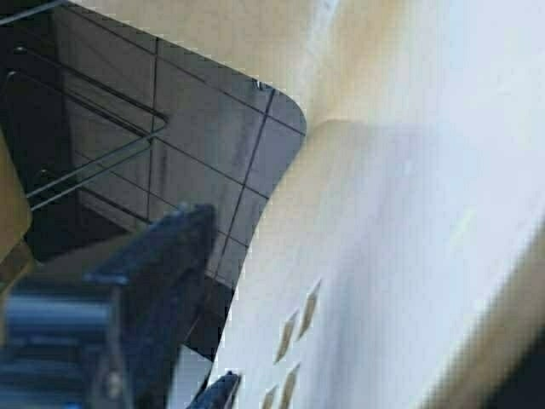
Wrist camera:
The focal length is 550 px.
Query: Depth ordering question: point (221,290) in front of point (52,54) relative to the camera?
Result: no
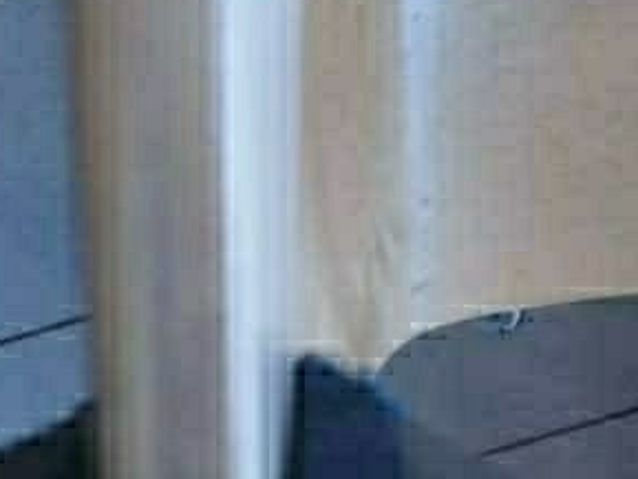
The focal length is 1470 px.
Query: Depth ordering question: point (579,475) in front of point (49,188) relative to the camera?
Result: no
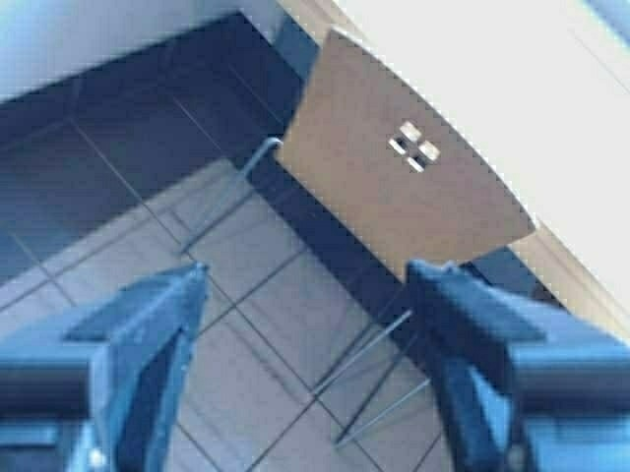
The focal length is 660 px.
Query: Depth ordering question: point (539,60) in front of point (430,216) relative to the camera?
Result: no
